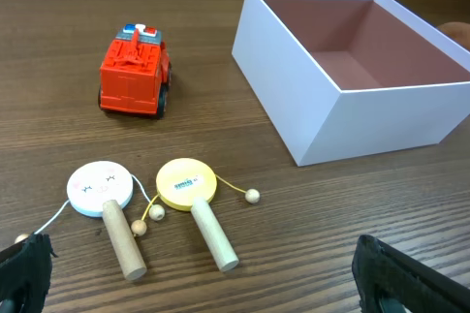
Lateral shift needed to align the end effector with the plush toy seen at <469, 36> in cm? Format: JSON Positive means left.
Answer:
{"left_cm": -31.5}
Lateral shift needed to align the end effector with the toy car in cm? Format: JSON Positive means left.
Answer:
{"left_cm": 5.6}
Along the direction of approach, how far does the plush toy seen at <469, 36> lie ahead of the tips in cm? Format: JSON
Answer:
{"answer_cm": 31.6}
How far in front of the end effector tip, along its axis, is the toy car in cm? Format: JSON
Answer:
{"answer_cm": 18.8}
